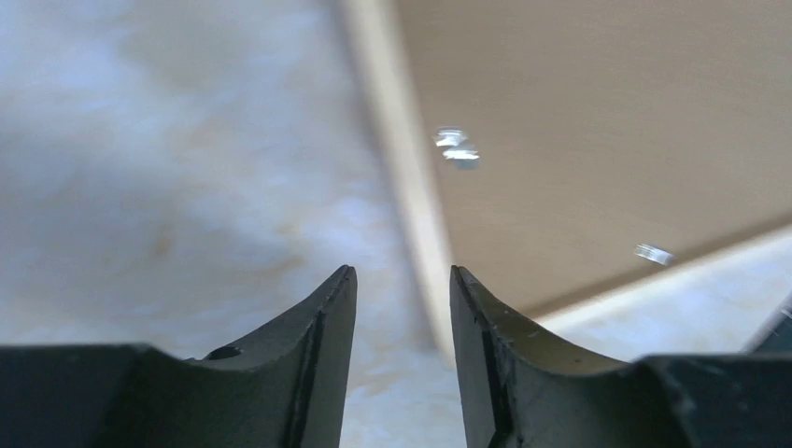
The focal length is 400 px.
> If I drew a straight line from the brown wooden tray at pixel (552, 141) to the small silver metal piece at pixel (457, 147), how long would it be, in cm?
5.1 centimetres
